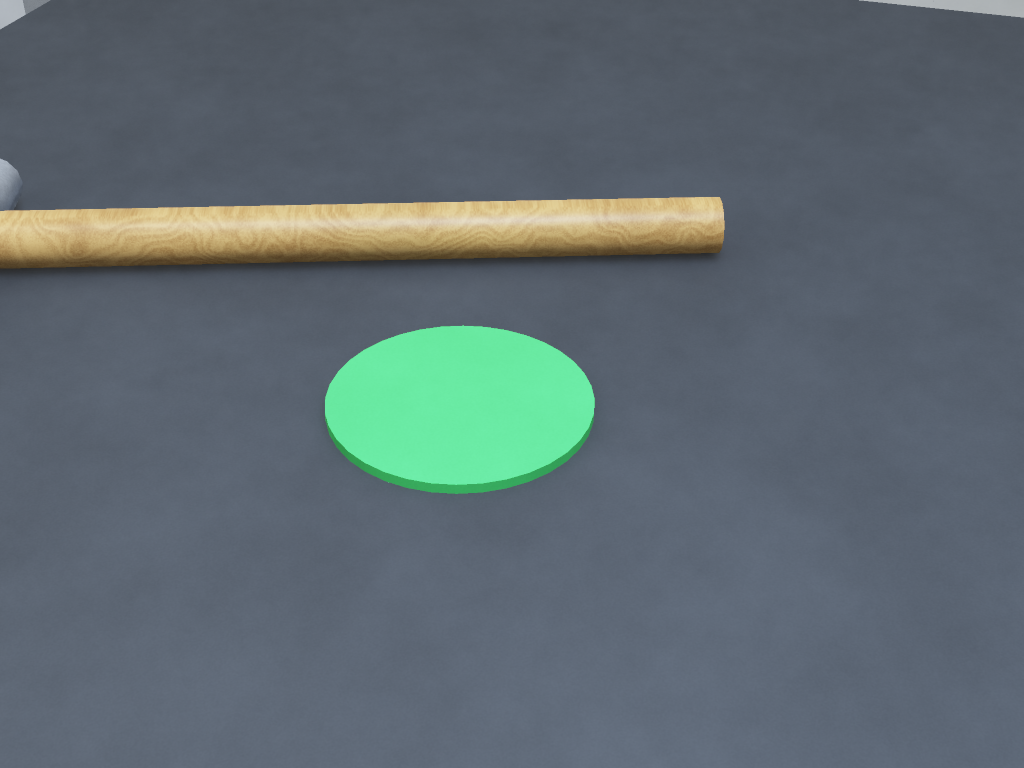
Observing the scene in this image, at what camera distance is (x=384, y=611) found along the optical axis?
0.404 m

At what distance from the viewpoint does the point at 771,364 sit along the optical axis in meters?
0.517

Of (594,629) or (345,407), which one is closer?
(594,629)

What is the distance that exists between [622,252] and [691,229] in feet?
0.103

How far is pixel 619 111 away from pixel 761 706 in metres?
0.414

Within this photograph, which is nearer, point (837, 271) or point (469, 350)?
point (469, 350)

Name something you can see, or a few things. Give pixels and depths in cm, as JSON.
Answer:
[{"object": "coaster", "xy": [459, 409], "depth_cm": 48.3}]

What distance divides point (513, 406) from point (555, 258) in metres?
0.118

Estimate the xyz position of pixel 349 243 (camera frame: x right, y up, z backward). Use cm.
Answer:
(-6.9, 6.0, -56.2)

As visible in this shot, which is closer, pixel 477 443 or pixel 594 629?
pixel 594 629

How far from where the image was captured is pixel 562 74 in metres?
0.755

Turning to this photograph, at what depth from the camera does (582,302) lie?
1.814ft

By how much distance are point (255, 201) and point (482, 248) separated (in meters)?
0.125

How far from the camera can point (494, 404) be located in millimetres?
486

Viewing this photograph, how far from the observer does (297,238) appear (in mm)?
560

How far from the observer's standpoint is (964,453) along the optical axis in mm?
472

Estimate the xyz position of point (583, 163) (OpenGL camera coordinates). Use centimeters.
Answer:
(3.6, 11.1, -66.1)

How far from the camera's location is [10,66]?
0.756 m
